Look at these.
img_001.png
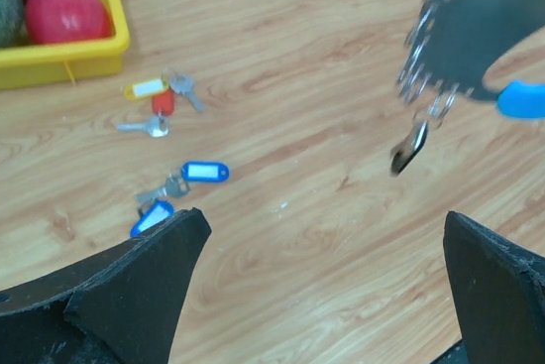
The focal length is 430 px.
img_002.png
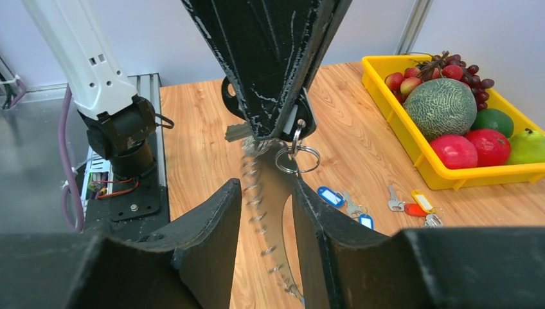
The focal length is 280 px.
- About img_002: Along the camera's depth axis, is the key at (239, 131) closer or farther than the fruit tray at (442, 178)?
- closer
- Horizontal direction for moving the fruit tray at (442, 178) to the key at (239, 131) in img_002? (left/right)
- left
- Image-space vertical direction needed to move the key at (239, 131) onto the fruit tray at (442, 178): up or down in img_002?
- down
